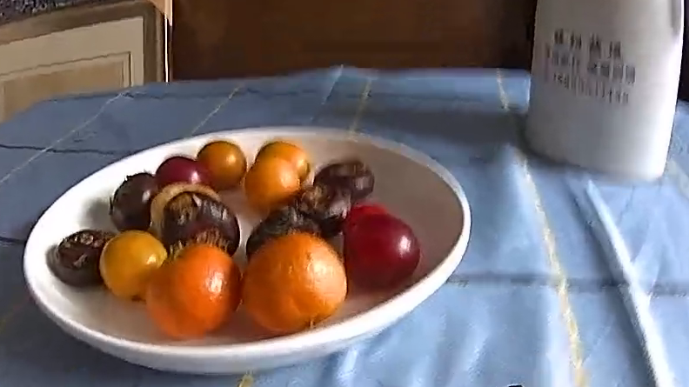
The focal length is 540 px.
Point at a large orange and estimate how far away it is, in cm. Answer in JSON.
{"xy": [296, 280], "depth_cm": 23.1}
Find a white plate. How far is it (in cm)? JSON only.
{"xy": [416, 186], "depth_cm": 34.4}
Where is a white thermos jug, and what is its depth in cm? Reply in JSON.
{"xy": [610, 13], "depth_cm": 32.8}
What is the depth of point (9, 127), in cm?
61.7
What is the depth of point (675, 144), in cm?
42.8
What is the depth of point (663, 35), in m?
0.320
